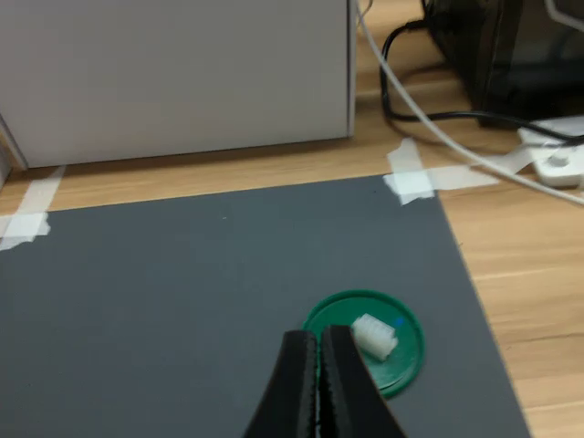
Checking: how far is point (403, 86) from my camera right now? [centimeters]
63.1 cm.
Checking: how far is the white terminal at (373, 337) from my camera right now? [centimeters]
37.6 cm.
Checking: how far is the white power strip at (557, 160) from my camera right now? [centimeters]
49.5 cm.
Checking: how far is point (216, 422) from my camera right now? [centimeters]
35.7 cm.
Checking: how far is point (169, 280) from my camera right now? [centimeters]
44.9 cm.
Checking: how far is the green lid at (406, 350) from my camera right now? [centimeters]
37.7 cm.
